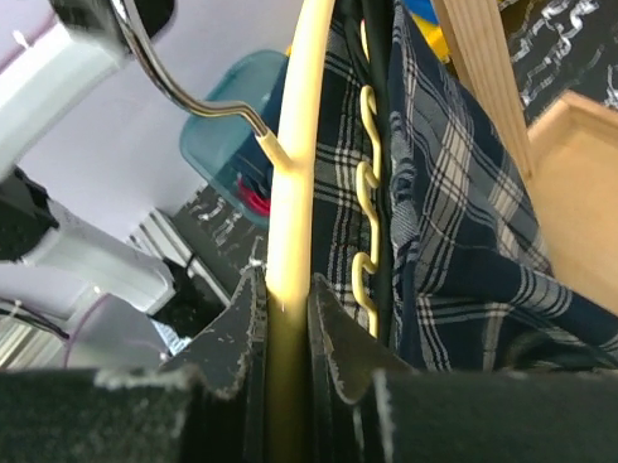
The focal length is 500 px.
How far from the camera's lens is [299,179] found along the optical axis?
0.132 m

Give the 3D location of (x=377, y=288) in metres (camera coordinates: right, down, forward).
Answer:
(0.025, 0.021, 0.185)

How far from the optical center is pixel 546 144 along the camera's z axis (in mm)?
613

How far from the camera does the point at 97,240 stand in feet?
1.836

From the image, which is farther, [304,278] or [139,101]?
[139,101]

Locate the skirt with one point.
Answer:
[455,223]

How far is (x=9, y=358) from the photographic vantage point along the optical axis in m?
0.997

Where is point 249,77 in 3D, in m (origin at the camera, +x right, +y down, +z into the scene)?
(-0.111, -0.285, 0.903)

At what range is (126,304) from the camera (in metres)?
0.906

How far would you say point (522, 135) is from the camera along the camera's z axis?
1.778 ft

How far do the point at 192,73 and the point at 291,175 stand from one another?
809 mm

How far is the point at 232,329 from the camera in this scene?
0.096 m

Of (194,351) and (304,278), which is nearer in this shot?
(194,351)

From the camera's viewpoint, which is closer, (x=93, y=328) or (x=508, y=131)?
(x=508, y=131)

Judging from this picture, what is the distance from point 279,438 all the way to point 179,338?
74.0cm

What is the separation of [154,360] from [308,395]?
2.538ft

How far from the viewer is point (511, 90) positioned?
47.8 cm

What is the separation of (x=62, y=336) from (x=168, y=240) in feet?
0.914
